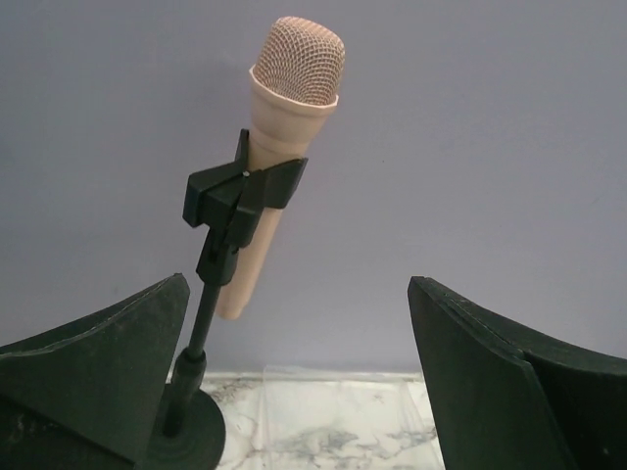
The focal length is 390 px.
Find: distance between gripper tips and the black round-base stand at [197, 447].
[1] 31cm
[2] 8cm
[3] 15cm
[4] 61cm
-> 1
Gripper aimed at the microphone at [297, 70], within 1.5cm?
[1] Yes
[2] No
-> 2
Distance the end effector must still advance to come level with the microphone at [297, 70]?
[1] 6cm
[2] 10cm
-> 2
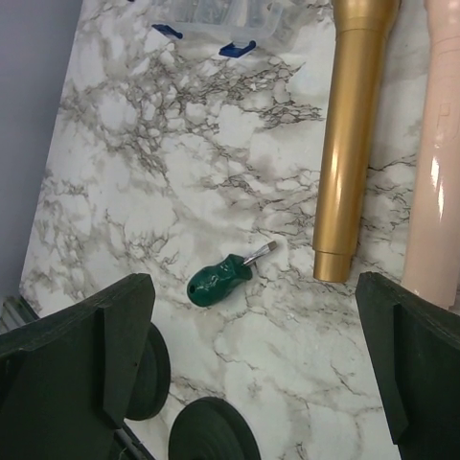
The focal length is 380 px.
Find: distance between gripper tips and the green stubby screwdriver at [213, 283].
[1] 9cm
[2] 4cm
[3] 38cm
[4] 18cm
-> 4
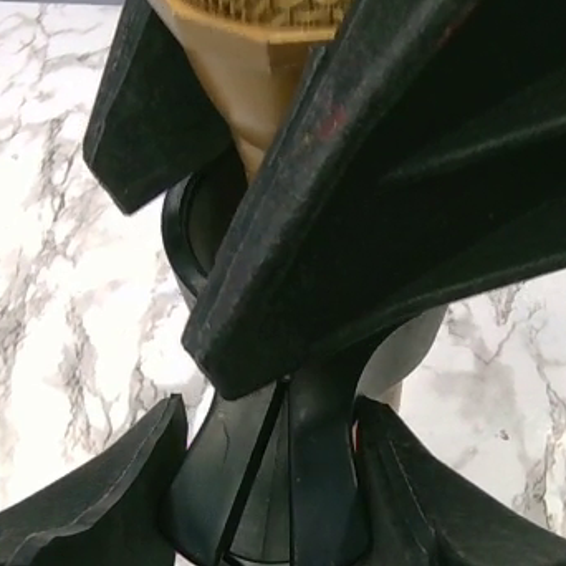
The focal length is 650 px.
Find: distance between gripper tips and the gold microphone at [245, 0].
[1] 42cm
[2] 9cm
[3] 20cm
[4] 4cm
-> 2
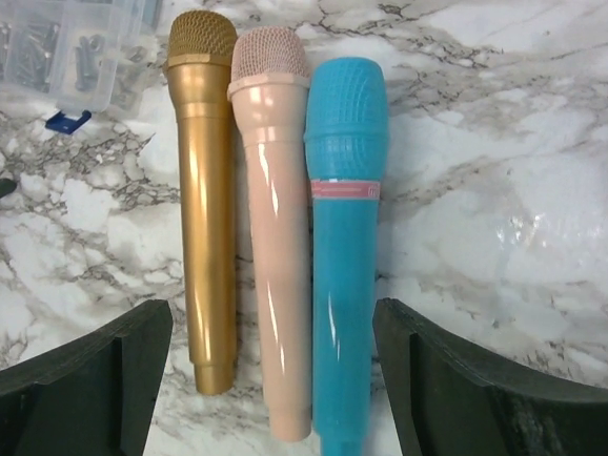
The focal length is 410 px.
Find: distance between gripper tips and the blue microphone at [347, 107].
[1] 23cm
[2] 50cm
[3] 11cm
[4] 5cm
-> 3
